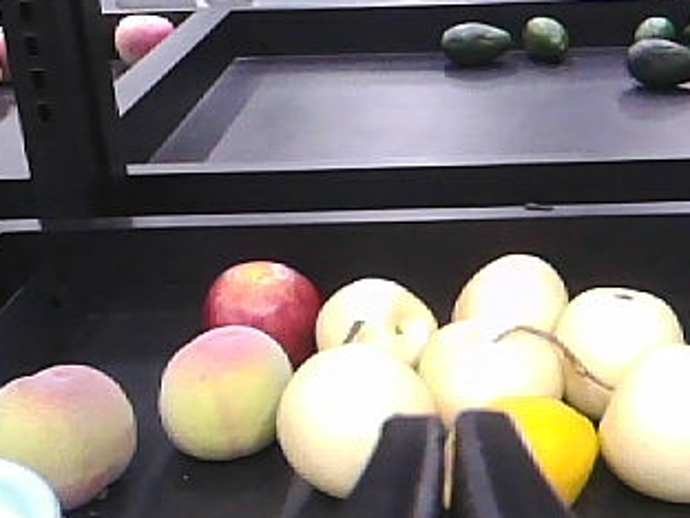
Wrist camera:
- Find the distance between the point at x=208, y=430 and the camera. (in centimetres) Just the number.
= 62.1
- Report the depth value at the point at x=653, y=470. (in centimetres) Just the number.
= 54.4
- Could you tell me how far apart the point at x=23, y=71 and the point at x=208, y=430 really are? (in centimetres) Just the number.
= 33.0
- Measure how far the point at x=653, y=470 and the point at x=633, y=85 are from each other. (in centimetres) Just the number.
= 86.2
